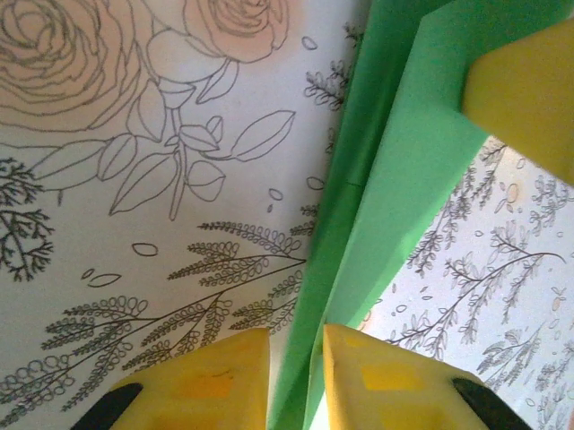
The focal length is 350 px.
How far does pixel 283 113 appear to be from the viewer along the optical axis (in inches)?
3.56

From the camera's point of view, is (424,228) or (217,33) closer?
(217,33)

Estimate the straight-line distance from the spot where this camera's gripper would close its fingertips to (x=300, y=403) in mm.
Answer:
25

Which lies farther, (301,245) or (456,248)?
(456,248)

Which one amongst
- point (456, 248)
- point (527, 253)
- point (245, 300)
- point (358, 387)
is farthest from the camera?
point (527, 253)

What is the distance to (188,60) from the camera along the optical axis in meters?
0.08

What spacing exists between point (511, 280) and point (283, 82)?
148 millimetres

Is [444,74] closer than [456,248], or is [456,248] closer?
[444,74]

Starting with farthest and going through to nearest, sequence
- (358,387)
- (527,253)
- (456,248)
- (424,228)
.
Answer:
1. (527,253)
2. (456,248)
3. (424,228)
4. (358,387)

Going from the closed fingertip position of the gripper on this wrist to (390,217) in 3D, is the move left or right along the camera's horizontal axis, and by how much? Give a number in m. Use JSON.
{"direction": "right", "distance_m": 0.028}

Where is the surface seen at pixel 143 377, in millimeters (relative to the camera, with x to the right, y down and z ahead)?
(-28, 31, 66)

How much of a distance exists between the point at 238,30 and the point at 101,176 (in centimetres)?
4.5

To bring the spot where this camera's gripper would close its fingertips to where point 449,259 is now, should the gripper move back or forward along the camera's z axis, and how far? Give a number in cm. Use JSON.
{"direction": "forward", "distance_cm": 4.4}

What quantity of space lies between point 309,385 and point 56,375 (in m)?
0.07

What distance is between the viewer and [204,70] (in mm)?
78

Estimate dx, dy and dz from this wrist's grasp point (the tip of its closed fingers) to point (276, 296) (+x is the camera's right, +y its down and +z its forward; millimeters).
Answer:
(-6, -12, 4)

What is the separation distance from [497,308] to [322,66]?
140 millimetres

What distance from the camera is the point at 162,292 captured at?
0.08 metres

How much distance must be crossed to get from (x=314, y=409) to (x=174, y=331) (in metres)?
0.05

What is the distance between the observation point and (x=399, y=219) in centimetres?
10.5

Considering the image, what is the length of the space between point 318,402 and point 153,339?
54 millimetres

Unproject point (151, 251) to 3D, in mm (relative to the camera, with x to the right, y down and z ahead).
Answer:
(-31, 8, 78)

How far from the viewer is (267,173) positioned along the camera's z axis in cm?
9.1

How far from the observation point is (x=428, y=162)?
0.10 meters

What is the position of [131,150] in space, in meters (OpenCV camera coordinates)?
(-0.033, -0.014, 0.073)

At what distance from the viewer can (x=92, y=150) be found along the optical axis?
7.0cm

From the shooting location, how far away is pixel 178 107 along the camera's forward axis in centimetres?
7.7
